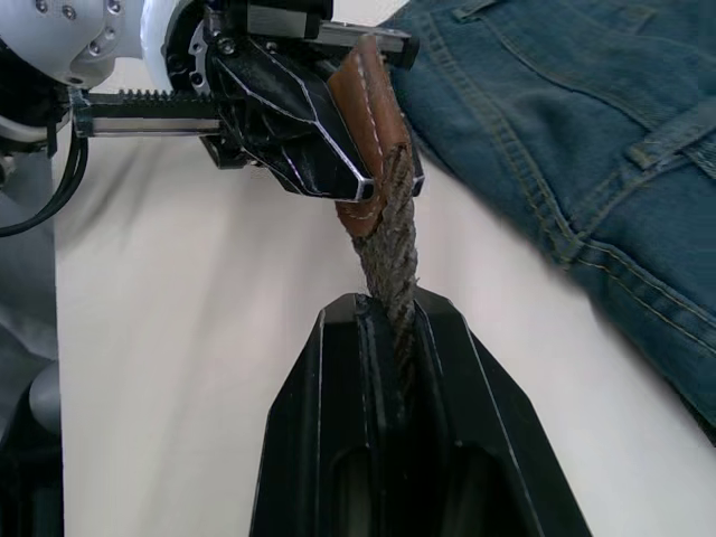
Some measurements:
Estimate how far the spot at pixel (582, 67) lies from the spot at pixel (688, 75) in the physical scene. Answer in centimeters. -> 4.8
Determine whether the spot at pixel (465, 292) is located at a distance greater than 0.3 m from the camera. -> no
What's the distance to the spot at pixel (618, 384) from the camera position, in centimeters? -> 16.3
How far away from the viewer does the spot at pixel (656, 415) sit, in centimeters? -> 15.4
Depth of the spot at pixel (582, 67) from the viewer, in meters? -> 0.230
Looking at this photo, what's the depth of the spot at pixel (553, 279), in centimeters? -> 18.9
